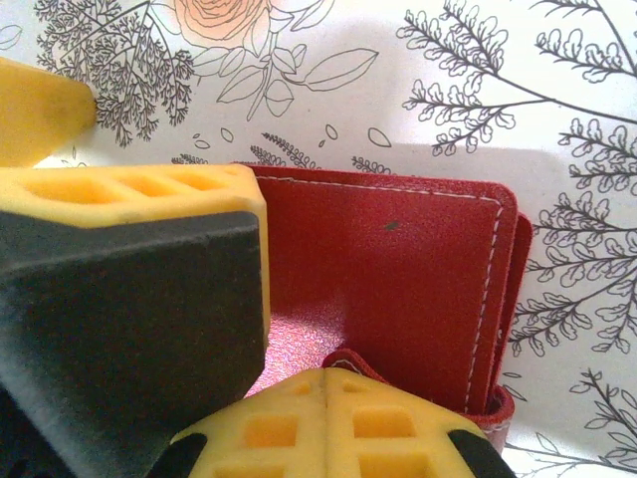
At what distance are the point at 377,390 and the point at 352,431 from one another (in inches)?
0.59

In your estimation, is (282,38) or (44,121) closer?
(282,38)

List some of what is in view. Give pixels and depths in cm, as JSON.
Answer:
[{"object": "card holder", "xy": [398, 270], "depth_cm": 8.3}]

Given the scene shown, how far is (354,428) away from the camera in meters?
0.066

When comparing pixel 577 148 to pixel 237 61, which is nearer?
pixel 577 148

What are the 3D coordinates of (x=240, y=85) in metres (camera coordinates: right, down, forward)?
(-0.024, -0.045, 0.113)

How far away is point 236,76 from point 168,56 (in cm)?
2.8

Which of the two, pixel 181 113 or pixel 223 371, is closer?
pixel 223 371

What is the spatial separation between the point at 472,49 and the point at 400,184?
0.036 metres

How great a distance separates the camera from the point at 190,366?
0.061m

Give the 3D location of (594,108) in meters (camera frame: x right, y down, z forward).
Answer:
(0.055, -0.026, 0.077)

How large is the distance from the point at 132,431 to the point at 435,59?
0.308 ft

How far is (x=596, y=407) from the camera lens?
0.085m

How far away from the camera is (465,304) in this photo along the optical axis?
77 millimetres

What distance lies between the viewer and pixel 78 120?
0.137 metres

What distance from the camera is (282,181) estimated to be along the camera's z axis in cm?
9.3

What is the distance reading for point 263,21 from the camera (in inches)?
4.20

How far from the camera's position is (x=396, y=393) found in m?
0.075
